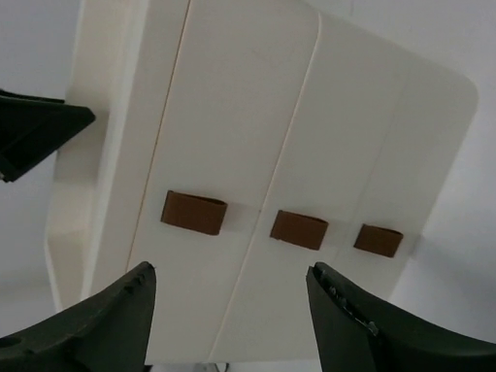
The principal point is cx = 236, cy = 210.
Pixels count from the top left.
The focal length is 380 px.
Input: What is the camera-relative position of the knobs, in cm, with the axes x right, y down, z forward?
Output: (-2.4, 0.1, 22.1)
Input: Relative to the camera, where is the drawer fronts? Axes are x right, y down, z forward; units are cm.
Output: (0.9, -2.4, 22.7)
